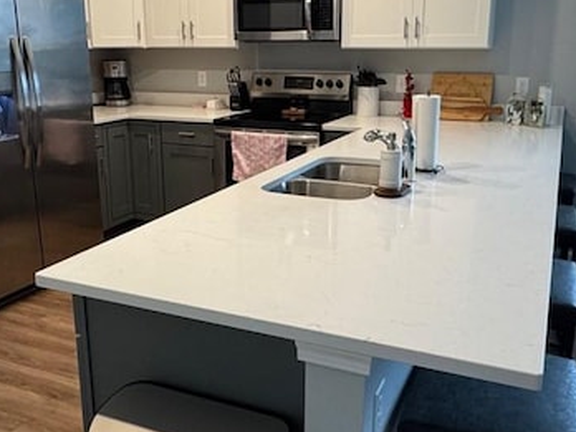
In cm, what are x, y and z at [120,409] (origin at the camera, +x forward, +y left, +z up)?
(136, 38, -43)

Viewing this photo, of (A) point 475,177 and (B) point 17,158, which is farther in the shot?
(B) point 17,158

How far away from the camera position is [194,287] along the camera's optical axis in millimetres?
1299

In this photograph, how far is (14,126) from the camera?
10.6 ft

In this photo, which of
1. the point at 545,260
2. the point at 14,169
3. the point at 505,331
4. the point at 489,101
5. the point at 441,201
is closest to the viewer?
the point at 505,331

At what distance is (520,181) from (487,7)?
66.8 inches

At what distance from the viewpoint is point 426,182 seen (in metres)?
2.22

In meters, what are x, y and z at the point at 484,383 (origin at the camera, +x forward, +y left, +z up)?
(1.46, -0.47, -0.40)

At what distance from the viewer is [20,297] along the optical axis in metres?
3.47

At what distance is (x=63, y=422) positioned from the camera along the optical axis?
2323 mm

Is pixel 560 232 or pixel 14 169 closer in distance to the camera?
pixel 560 232

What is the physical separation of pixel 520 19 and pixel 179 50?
251 centimetres

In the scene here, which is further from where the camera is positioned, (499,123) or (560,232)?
(499,123)

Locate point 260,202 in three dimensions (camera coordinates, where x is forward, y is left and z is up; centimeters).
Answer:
(196, 9, 4)

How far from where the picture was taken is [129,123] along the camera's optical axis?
14.1 feet

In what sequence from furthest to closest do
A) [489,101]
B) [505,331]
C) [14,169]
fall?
[489,101] > [14,169] > [505,331]

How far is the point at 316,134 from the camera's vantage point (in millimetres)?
3673

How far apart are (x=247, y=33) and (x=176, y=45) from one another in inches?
24.2

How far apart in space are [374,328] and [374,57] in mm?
3288

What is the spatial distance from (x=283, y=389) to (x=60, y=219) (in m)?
2.69

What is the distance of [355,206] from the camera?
192 centimetres

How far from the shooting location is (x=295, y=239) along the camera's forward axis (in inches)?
63.4

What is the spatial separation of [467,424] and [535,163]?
4.99 feet
